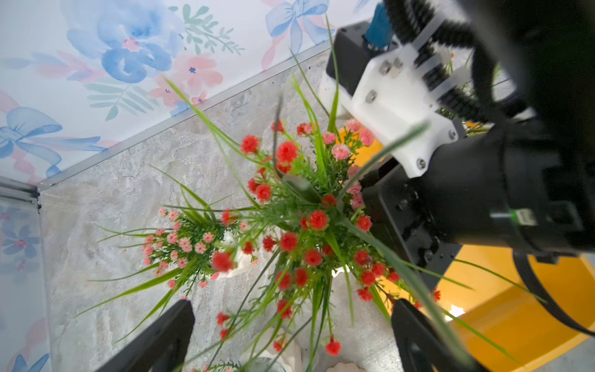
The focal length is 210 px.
Should the hand be moved left or right to match up with the pink-flowered pot at 187,244? Left.
How much further along its pointing direction must the tool tip go to reach the level of the pink-flowered pot at 187,244? Roughly is fine. Roughly 0.10 meters.
